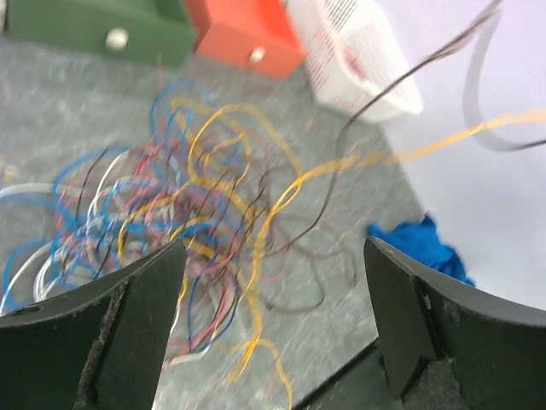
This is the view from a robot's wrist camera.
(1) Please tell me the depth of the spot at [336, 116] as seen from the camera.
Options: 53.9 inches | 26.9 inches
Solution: 26.9 inches
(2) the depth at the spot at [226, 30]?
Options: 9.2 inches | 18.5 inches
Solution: 18.5 inches
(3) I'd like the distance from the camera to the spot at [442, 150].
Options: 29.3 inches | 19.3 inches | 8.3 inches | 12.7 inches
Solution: 29.3 inches
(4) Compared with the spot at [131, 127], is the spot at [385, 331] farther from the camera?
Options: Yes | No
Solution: No
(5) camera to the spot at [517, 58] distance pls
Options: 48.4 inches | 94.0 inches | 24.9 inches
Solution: 24.9 inches
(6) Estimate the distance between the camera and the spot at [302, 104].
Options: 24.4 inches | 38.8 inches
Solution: 24.4 inches
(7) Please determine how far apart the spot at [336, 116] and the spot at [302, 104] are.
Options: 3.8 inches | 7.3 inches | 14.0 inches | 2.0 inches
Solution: 3.8 inches
